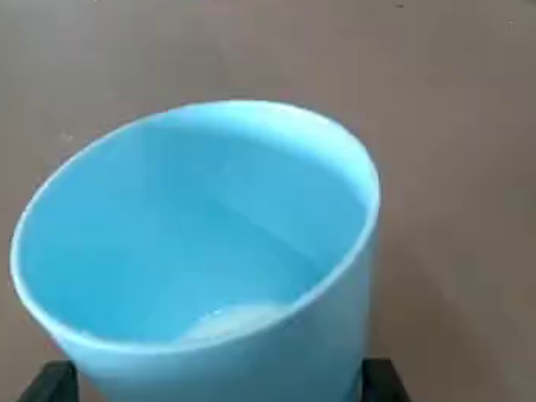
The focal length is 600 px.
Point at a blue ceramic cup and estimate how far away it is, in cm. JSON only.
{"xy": [190, 255], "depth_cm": 16.0}
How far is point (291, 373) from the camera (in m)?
0.11
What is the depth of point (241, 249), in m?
0.16
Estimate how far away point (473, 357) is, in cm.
17.7
